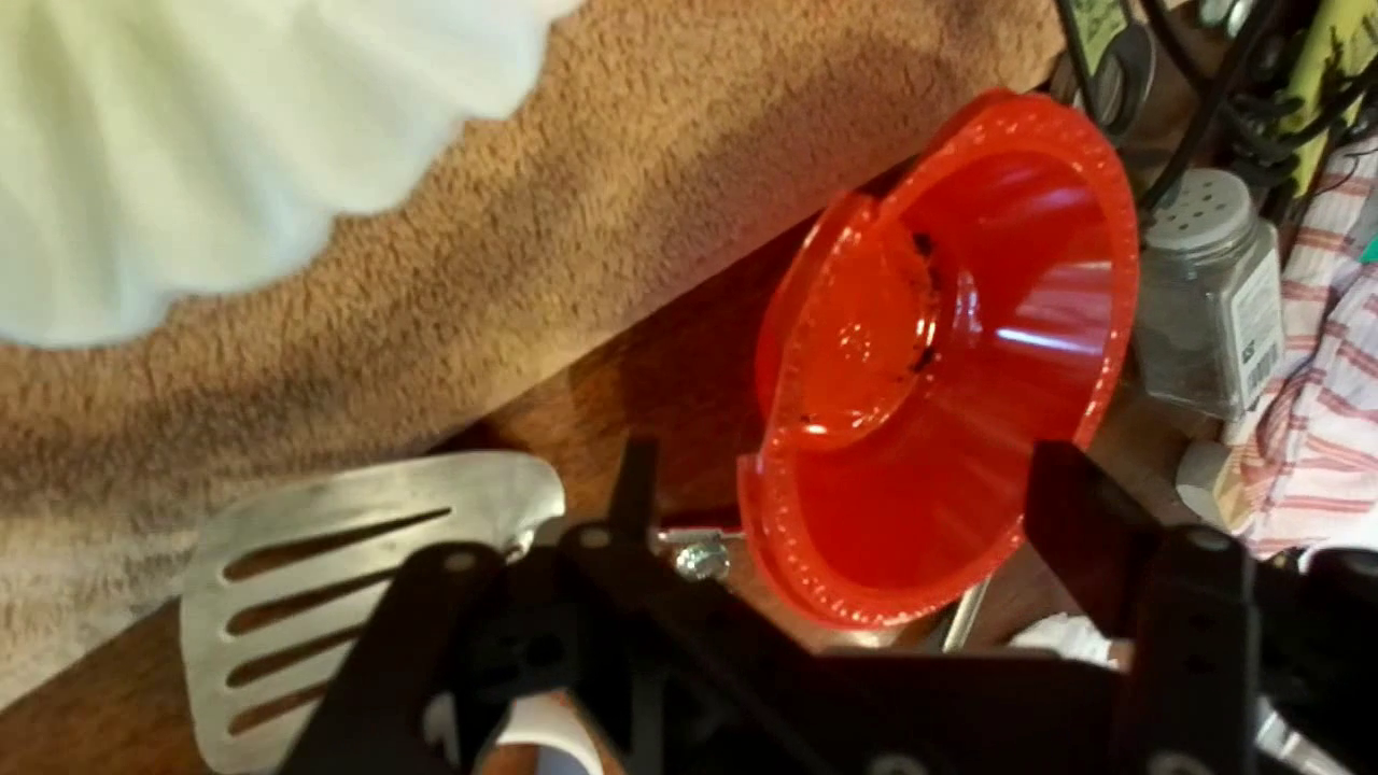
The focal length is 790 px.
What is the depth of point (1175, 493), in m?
0.431
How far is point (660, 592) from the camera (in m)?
0.098
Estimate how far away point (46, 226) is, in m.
0.098
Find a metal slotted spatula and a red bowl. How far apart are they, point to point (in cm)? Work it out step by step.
Metal slotted spatula: pixel (304, 550), depth ≈ 14.8 cm
Red bowl: pixel (944, 329), depth ≈ 24.0 cm
Difference across the image ≈ 15.7 cm
Depth difference = 24.0 − 14.8 = 9.2 cm
Distance = √(difference across the image² + depth difference²) = √(15.7² + 9.2²) = 18.2 cm
